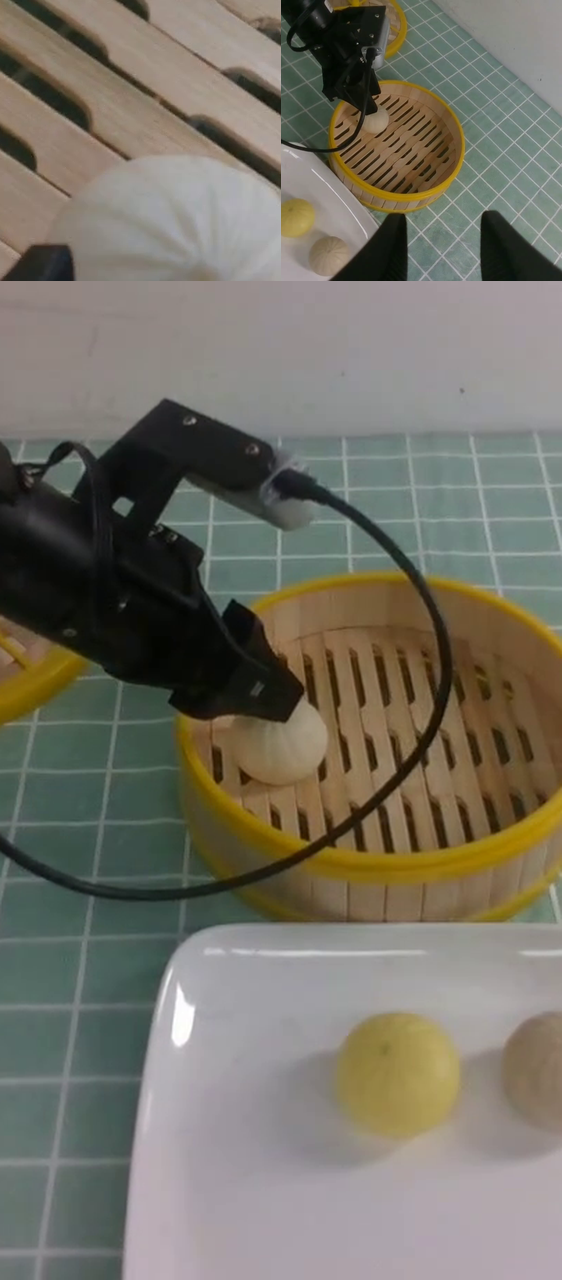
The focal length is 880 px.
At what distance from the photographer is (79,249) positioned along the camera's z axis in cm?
15.0

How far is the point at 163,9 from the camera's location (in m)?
0.197

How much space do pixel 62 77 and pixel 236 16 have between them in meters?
0.043

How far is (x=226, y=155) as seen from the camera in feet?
0.624

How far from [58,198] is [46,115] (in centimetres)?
1.8

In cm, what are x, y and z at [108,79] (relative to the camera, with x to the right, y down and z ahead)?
(-0.7, -1.3, 19.1)

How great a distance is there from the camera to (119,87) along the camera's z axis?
7.51 inches

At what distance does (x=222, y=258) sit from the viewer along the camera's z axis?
0.482ft

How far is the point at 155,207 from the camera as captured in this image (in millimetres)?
149

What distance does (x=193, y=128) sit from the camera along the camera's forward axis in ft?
0.625

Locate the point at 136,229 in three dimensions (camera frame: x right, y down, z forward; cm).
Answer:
(-0.1, 1.5, 14.8)

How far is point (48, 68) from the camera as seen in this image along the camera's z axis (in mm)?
190

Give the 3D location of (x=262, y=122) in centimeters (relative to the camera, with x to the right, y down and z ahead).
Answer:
(2.7, -0.4, 19.3)

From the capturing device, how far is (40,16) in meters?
0.201
